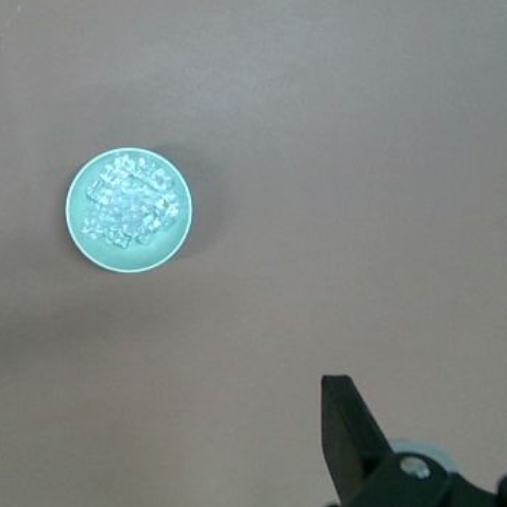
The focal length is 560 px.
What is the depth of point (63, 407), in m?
0.66
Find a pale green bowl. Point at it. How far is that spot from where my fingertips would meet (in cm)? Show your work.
Where the fingertips would meet: pixel (157, 387), depth ≈ 16.4 cm
Pale green bowl: pixel (135, 260), depth ≈ 62.0 cm
Forward = object depth − fingertip depth = 62.0 − 16.4 = 45.6 cm
Right of the fingertips ≈ -5.4 cm
Down from the fingertips ≈ 2.5 cm
Distance = √(forward² + right² + down²) = √(45.6² + (-5.4)² + 2.5²) = 46.0 cm
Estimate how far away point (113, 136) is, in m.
0.64
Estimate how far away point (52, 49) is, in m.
0.63
